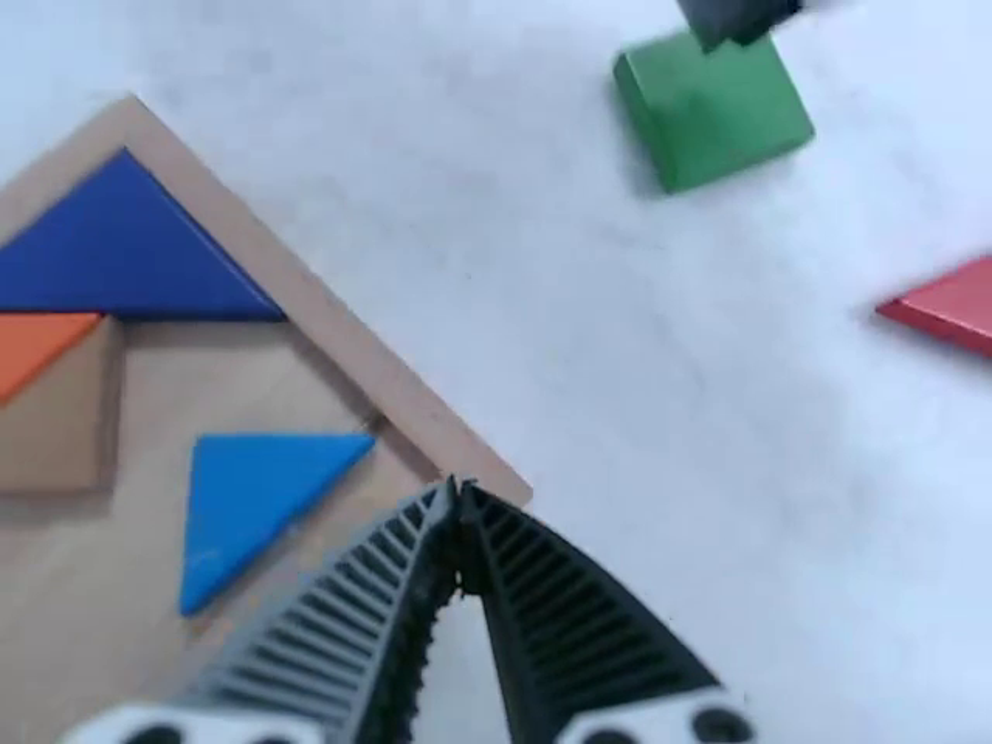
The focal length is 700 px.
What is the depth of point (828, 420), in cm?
15.7
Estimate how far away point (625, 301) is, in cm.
15.7
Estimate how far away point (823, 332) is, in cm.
16.0
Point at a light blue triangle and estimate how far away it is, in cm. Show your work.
Position in the image: (254, 489)
Edges: (197, 439), (281, 530)
Size in pixels = sqrt((281 - 197)**2 + (530 - 439)**2) = 124 px
True size ~ 2.4 cm
Depth = focal length * true size / size in pixels = 700 * 2.4 / 124 = 13.5 cm
